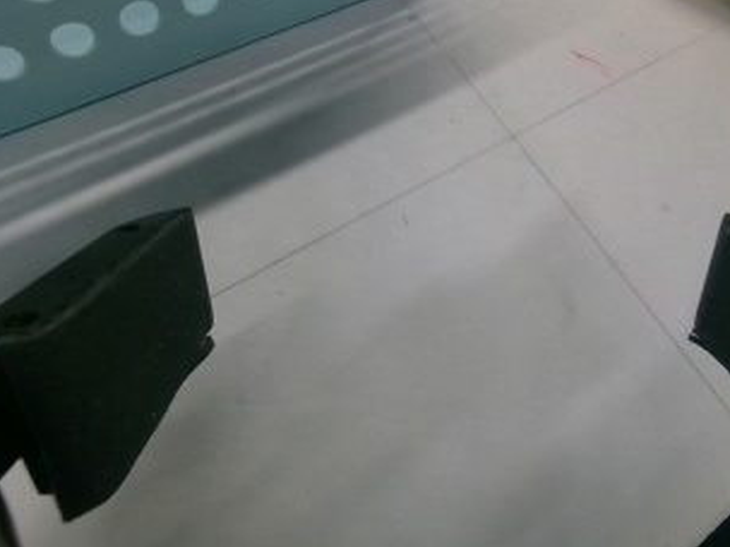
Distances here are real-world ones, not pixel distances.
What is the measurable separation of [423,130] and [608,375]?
8.3cm

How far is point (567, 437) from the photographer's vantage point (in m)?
0.120

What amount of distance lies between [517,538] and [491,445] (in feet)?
0.067

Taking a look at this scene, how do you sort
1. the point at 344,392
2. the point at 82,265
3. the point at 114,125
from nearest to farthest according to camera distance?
1. the point at 82,265
2. the point at 344,392
3. the point at 114,125

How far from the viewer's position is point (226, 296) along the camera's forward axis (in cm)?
12.9

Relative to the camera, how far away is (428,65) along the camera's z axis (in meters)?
0.157

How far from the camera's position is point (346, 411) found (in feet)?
0.394

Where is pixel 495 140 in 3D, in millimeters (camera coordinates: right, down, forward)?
(38, -39, 149)

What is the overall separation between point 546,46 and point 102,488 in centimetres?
16.5

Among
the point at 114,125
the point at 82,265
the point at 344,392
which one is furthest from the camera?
the point at 114,125

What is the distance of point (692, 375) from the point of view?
0.414 ft

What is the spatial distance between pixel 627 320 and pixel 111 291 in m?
0.119

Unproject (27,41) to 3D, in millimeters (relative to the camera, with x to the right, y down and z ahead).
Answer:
(-71, -49, 118)

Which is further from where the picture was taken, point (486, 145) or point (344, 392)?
point (486, 145)

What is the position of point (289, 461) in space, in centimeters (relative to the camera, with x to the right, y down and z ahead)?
(-1.6, 4.1, 11.6)

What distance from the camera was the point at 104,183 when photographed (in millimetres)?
137

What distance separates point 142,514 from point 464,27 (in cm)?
15.8

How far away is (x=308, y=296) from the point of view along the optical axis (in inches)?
5.10

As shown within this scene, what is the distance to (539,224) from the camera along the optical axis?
140mm

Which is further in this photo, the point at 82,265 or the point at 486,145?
the point at 486,145

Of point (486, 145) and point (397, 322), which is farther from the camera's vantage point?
point (486, 145)

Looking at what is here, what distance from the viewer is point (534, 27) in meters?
0.166
